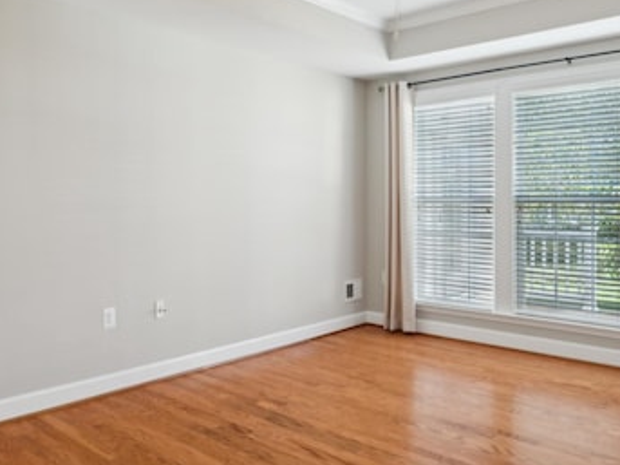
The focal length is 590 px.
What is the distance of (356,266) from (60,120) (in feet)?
11.5

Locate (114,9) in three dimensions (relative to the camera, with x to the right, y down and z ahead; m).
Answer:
(-1.27, -1.44, 3.60)

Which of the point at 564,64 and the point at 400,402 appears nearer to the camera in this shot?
the point at 400,402

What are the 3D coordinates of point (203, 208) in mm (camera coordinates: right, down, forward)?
(-827, -181, 4421)

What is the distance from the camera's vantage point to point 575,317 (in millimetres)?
5160

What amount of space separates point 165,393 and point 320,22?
9.58 ft

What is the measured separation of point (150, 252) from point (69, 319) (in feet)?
2.46

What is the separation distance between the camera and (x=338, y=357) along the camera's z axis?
494cm

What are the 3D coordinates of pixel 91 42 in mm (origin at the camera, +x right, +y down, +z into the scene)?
(-1411, -1226, 3567)

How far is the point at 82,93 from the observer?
3539 millimetres

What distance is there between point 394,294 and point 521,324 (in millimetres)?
1110

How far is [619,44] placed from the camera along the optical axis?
4.79m

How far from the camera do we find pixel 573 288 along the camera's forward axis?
5.17 m

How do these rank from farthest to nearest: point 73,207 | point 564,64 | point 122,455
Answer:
point 564,64, point 73,207, point 122,455

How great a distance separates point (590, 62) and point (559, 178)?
92cm

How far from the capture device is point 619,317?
4.97m

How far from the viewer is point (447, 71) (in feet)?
18.4

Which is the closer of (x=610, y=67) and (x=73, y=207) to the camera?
(x=73, y=207)

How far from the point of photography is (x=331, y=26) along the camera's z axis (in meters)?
4.56

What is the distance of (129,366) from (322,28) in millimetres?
2856

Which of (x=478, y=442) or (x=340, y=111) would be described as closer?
(x=478, y=442)

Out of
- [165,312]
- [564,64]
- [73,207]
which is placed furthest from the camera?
[564,64]

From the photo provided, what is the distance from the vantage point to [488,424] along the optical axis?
11.9ft
